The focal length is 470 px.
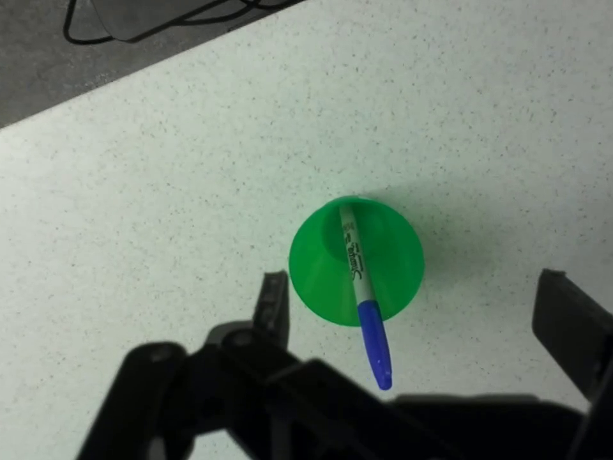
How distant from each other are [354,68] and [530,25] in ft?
0.383

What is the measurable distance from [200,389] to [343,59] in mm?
262

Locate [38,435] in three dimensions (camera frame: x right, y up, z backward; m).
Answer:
(-0.235, -0.181, -0.419)

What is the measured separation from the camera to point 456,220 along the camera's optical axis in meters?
0.338

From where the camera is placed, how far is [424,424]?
8.7 centimetres

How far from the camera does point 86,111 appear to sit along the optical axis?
344 mm

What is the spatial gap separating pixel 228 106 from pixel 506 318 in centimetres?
25.8

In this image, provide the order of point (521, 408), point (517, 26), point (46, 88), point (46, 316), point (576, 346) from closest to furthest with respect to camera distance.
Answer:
point (521, 408), point (576, 346), point (517, 26), point (46, 316), point (46, 88)

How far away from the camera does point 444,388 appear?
371 millimetres

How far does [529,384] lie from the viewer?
0.363m

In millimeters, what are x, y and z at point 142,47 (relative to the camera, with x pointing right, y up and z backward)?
(-416, 465, -1208)

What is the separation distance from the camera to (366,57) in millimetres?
317

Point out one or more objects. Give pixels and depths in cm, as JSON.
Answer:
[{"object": "marker", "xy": [373, 333], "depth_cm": 25.5}]

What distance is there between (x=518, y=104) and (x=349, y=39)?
0.403 ft

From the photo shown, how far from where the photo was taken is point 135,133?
1.129ft

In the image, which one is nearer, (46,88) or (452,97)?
(452,97)

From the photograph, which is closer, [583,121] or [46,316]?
[583,121]

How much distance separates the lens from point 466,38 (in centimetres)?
30.8
